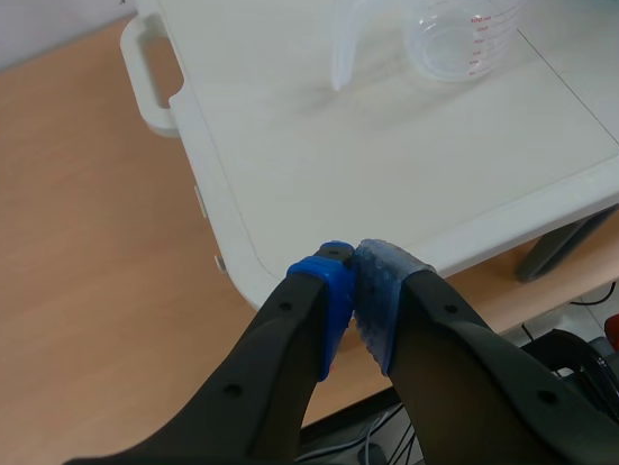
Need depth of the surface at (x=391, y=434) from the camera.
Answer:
Approximately 1068 millimetres.
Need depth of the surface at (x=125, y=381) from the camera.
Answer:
Approximately 502 millimetres.
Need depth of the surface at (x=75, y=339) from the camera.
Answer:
Approximately 531 millimetres.
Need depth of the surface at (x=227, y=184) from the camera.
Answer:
Approximately 318 millimetres.
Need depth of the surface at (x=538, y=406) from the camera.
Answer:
Approximately 62 millimetres.
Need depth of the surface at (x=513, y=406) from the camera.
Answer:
Approximately 62 millimetres.
